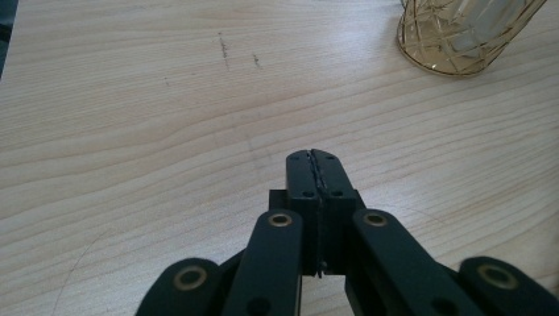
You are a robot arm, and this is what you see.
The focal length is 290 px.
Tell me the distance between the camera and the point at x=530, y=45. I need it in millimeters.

Around 220 mm

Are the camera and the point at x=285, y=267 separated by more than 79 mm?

No

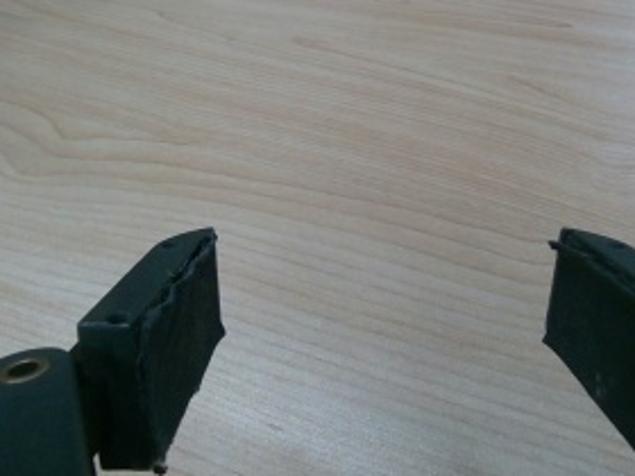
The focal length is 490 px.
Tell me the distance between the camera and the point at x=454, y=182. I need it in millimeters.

Around 201 mm

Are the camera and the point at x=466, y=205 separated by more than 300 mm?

No

